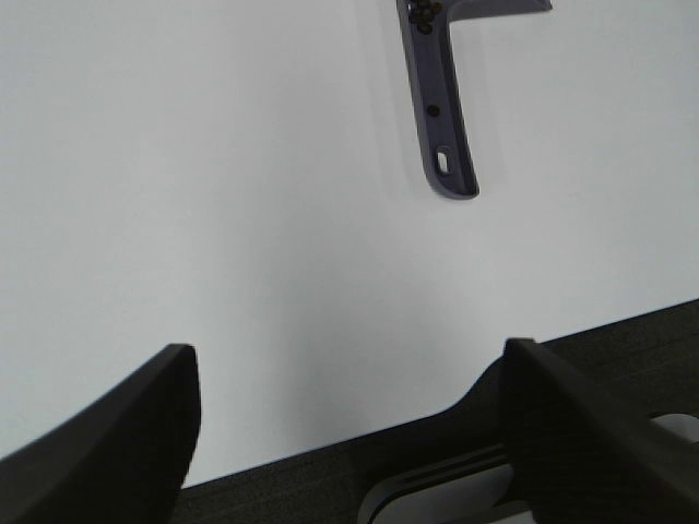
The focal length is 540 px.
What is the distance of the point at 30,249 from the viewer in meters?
0.336

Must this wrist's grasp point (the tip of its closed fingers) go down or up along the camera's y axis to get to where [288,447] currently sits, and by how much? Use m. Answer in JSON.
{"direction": "down", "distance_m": 0.093}

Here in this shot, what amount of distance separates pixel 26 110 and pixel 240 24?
15.0 centimetres

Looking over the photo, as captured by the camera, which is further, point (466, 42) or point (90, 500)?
point (466, 42)

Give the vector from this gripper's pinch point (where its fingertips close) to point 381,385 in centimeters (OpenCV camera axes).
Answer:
(2.1, 5.9, 21.1)

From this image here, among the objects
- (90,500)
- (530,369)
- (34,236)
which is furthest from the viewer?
(34,236)

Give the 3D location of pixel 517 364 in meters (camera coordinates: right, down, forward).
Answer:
(0.034, 0.026, 0.110)

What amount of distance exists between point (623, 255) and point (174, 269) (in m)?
0.291

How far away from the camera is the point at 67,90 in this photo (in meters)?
0.356

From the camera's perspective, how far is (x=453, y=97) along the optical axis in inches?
14.29

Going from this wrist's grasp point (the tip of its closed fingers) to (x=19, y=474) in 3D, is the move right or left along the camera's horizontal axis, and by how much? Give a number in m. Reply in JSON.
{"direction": "left", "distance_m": 0.042}

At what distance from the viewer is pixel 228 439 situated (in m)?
0.321

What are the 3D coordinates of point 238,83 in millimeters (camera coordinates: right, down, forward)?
(-73, -104, 363)

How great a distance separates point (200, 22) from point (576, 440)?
36.1cm

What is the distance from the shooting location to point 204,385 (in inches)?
12.85

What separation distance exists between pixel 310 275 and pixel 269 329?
4.2 centimetres

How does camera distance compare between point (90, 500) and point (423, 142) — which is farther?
point (423, 142)

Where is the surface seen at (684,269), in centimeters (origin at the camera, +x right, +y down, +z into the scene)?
(22.2, 2.0, 35.9)

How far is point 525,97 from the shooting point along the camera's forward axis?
14.71 inches

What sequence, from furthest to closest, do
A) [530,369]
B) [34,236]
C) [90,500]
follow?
[34,236] → [530,369] → [90,500]

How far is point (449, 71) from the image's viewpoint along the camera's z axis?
0.368m

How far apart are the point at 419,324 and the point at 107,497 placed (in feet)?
0.906

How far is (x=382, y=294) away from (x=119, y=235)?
170mm

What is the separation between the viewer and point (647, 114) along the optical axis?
37.8 centimetres

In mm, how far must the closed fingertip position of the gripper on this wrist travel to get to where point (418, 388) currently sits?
224

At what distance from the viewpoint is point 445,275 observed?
1.141 feet
